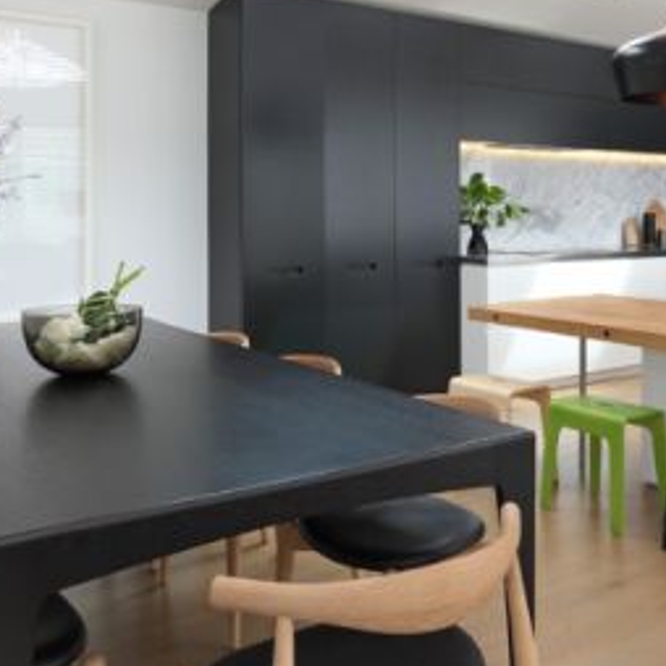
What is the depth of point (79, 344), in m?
2.30
